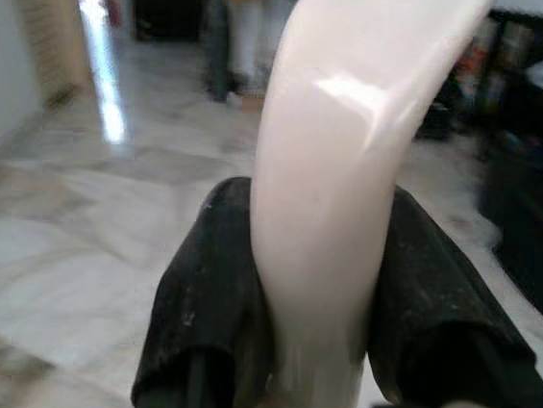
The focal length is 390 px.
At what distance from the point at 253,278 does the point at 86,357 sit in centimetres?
97.2

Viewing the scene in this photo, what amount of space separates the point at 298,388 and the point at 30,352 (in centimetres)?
102.5

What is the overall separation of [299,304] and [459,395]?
0.165ft

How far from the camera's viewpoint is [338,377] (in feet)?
0.228

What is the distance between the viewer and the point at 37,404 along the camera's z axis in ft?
2.605

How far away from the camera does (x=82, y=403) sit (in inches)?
31.46

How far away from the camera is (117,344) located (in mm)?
902

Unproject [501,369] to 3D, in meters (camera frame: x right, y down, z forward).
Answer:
(0.046, 0.033, 0.080)

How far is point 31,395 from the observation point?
2.645 ft

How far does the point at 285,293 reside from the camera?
0.061m

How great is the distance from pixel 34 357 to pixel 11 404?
0.100 m

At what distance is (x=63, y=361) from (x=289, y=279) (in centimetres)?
99.0

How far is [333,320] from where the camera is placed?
63 millimetres

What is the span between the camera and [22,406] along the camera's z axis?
790mm

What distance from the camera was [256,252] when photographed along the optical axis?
0.062 m

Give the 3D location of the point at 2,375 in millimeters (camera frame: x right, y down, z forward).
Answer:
(-588, 375, 830)

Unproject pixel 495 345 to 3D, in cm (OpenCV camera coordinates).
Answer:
(4.7, 3.0, 8.4)
